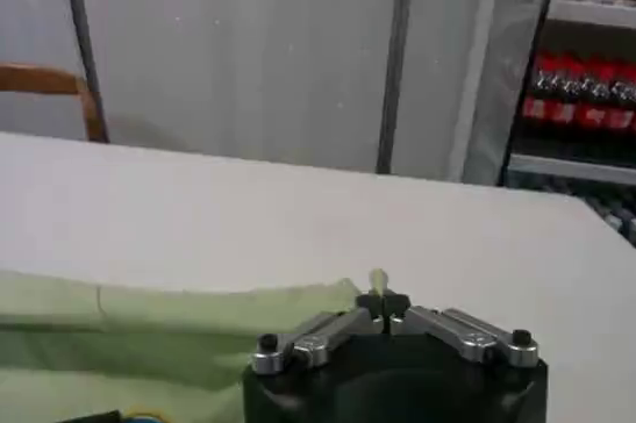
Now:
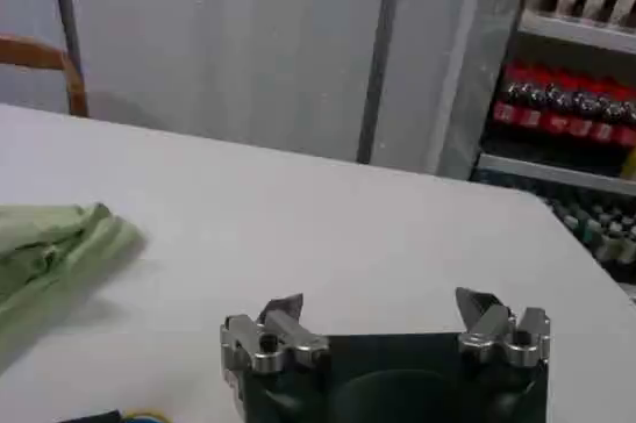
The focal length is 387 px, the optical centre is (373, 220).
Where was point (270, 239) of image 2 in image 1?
[277, 271]
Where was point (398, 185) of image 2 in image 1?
[423, 196]
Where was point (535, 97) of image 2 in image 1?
[567, 89]
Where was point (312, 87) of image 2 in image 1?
[327, 96]
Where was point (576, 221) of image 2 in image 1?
[619, 221]
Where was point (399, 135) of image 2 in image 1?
[419, 140]
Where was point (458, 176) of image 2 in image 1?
[486, 180]
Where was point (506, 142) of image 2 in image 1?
[537, 140]
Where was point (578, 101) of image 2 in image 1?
[616, 91]
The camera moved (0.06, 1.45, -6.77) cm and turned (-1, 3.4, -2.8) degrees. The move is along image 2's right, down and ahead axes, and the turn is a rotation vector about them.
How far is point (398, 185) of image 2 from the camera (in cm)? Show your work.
Match in image 1: (423, 196)
Lens distortion: small
Corrected for the turn = (423, 196) rotated by (1, -3.4, 2.8) degrees = (401, 191)
Disparity in y = 191 - 185 = 6 px, too small to triangulate
Depth by eye ≈ 60.2 cm
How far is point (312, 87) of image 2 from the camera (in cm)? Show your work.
Match in image 1: (327, 96)
Lens distortion: small
Corrected for the turn = (327, 96) rotated by (1, -3.4, 2.8) degrees = (310, 85)
Disparity in x = 310 - 312 = -2 px, too small to triangulate
Depth by eye ≈ 161.9 cm
